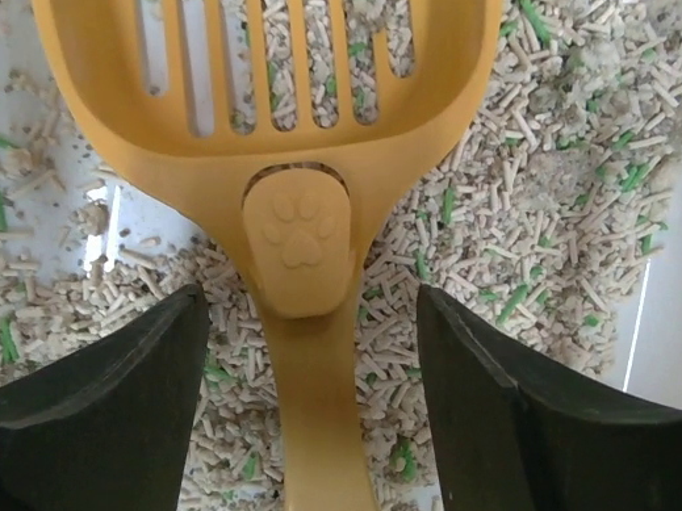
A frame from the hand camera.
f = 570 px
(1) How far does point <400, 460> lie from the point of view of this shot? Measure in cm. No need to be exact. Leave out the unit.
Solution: 16
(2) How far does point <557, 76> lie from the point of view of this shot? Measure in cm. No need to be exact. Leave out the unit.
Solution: 15
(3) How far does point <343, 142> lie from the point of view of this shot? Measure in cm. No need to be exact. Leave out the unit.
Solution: 15
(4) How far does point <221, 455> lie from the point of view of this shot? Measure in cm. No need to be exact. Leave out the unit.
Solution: 16
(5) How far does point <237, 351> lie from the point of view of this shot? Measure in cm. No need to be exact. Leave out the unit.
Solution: 15
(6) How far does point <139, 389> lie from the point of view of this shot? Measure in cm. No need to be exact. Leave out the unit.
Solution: 9
